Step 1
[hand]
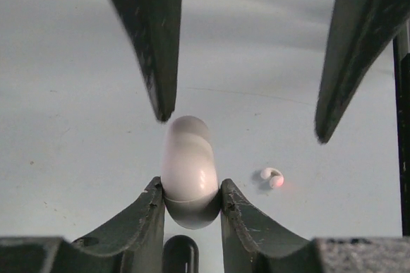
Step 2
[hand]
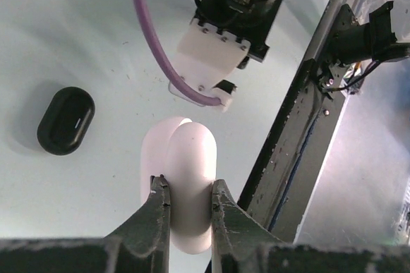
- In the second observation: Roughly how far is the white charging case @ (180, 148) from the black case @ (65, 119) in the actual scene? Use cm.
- Roughly 18.5 cm in a straight line.
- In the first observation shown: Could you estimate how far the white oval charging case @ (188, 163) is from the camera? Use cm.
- The depth is 12.6 cm.
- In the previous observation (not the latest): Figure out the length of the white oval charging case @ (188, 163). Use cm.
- I make the white oval charging case @ (188, 163) about 5.3 cm.
